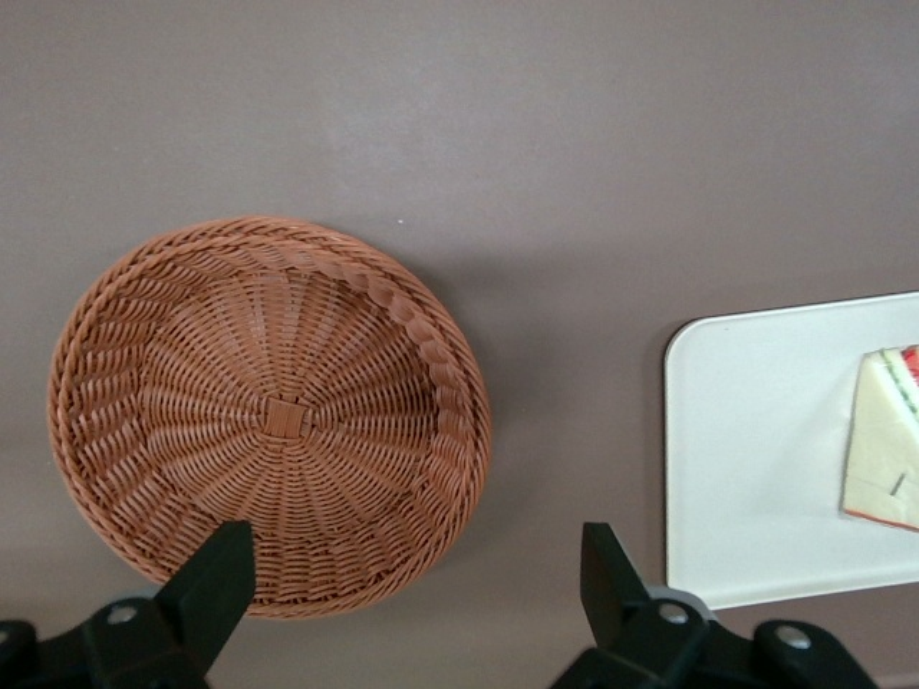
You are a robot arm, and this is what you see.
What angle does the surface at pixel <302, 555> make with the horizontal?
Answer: 38°
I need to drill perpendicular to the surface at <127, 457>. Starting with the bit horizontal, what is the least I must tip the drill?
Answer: 37°
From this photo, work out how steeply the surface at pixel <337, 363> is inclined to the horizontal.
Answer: 0°
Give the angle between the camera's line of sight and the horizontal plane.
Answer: 75°
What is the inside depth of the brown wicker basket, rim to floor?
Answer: 5 cm
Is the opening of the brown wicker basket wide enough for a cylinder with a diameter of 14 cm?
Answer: yes
